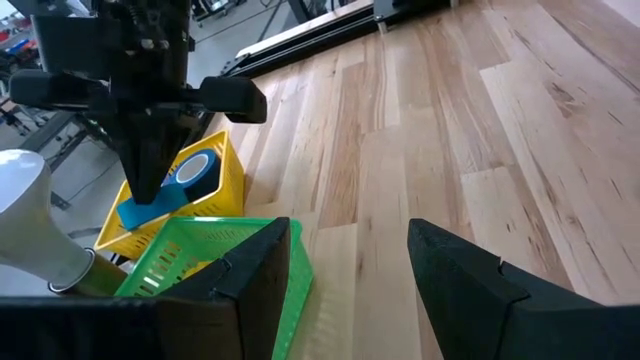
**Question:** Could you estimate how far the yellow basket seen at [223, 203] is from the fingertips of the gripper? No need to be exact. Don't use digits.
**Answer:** Twenty-four centimetres.

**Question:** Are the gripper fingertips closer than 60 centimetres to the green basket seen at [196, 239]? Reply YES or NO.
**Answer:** YES.

